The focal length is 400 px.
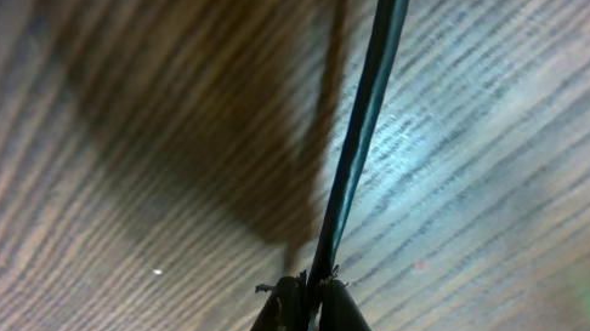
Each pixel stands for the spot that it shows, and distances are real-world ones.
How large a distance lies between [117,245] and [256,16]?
0.069 meters

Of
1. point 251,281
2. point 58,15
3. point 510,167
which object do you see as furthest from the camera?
point 251,281

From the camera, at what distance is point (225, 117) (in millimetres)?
83

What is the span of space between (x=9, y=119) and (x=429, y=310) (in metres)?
0.125

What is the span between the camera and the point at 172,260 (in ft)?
0.354

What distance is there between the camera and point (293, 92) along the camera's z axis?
0.080 m

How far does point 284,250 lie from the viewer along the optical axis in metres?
0.108

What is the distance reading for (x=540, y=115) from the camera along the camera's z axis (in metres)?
0.085

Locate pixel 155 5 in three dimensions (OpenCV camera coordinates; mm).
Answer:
(-24, -28, 69)

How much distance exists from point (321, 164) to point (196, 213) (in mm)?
33

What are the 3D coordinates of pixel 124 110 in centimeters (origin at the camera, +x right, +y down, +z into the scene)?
(-3.4, -1.1, 8.1)

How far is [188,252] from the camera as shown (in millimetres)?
107

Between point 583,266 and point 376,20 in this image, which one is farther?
point 583,266

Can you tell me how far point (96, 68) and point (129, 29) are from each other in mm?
11

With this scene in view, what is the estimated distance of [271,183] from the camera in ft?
0.308

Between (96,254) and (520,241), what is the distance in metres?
0.116

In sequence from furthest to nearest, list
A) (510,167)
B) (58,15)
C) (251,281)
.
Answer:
1. (251,281)
2. (510,167)
3. (58,15)

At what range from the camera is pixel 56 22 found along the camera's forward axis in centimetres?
7.1

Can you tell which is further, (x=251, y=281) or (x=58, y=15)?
(x=251, y=281)

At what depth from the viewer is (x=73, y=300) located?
0.116 m

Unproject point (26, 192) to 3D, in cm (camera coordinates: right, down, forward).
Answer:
(-6.1, 0.6, 9.3)

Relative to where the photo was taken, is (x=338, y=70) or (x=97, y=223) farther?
(x=97, y=223)

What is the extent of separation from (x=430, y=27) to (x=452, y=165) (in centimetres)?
3.5
